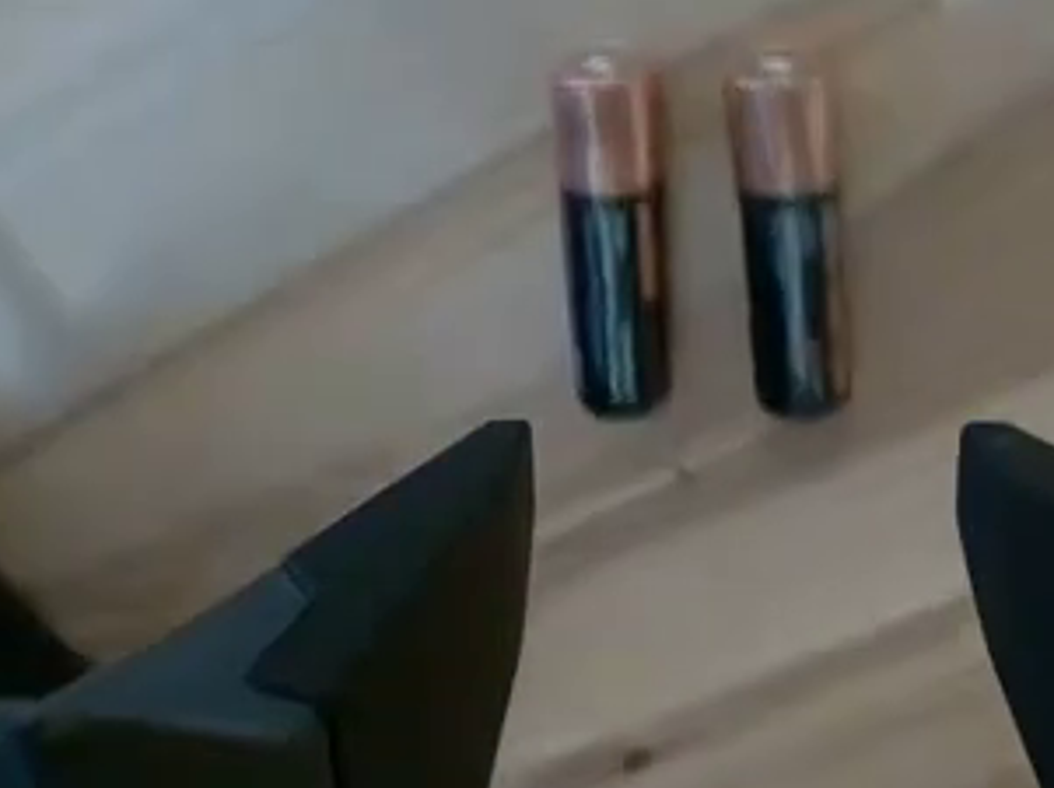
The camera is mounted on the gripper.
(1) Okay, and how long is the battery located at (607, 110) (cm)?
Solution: Around 5.0 cm.
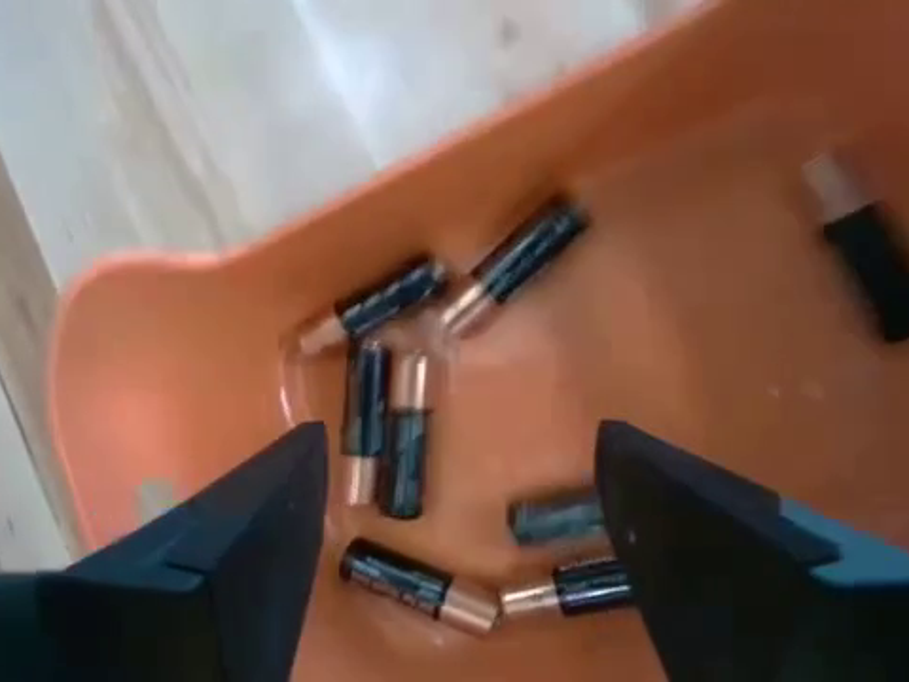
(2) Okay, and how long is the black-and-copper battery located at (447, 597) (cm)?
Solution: Around 4.9 cm.
